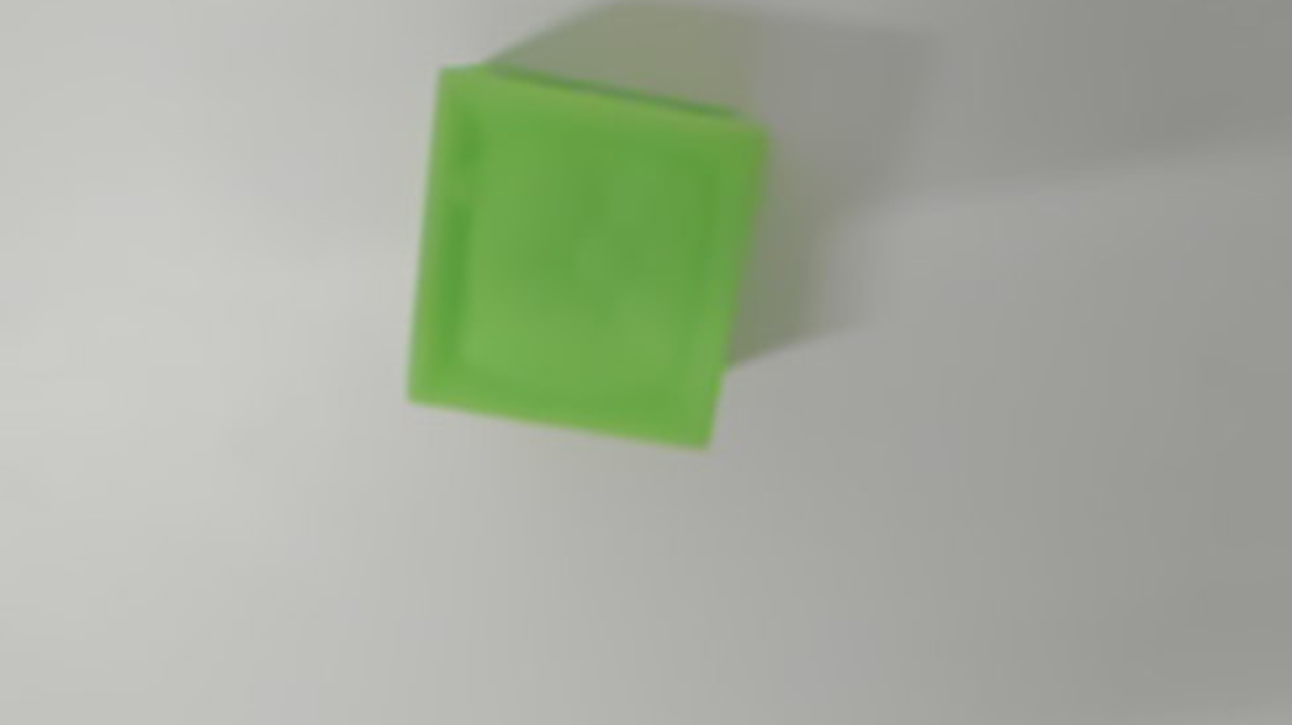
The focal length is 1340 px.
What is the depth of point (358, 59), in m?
0.26
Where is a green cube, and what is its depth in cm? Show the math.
Pixel: (589, 210)
Edge pixels: (551, 423), (607, 92)
Size in the image = √((607 − 551)² + (423 − 92)²) = 336 px
True size ≈ 5.4 cm
Distance = focal length × true size ÷ size in the image = 1340 × 5.4 ÷ 336 = 21.5 cm
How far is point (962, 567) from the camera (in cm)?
29.2
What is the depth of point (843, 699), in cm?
30.2
